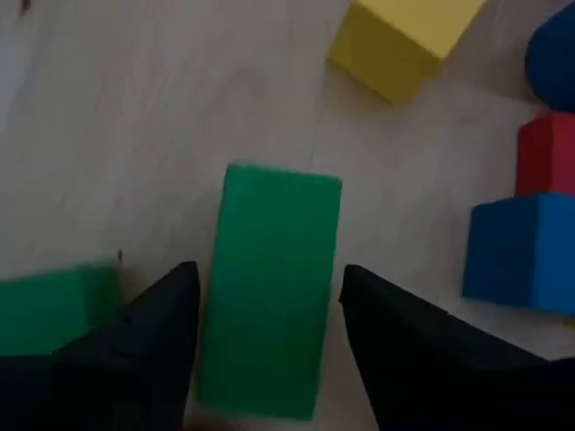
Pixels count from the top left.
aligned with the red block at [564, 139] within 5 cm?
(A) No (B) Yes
(A)
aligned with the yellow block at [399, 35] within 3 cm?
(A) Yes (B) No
(B)
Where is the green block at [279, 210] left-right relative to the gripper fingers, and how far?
right 0.1 cm
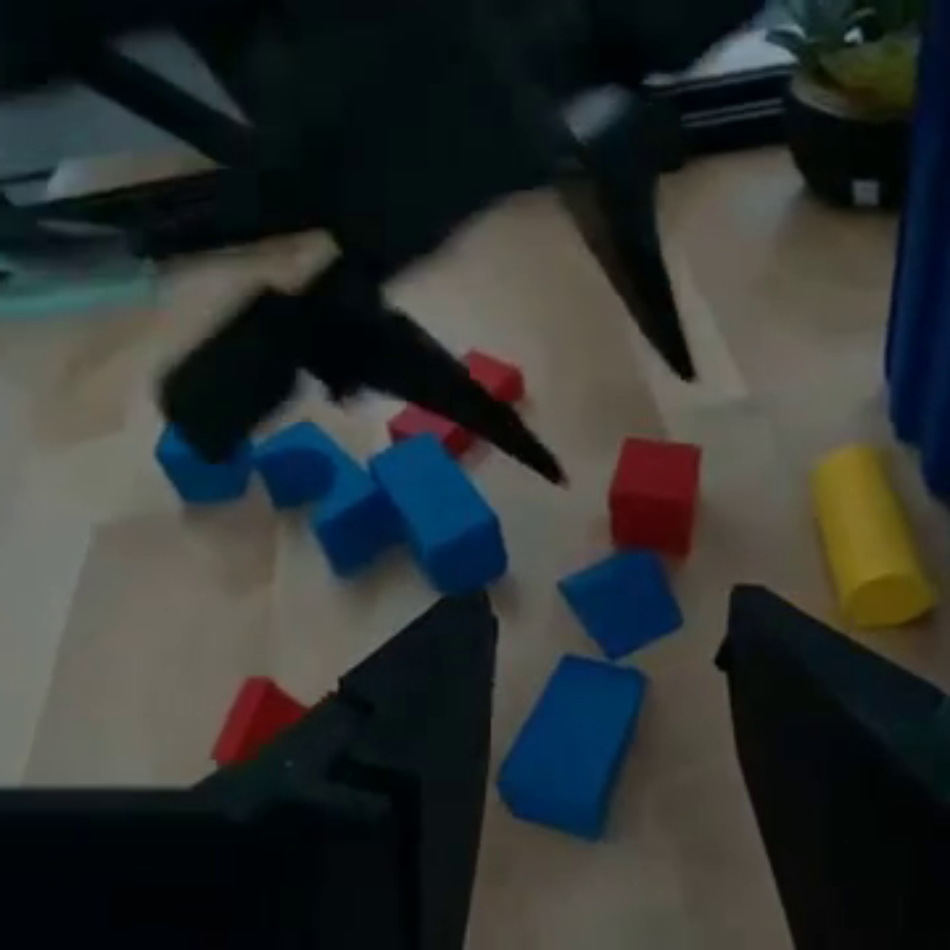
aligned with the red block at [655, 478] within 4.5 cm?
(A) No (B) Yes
(A)
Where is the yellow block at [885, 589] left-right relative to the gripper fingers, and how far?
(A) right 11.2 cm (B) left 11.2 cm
(A)
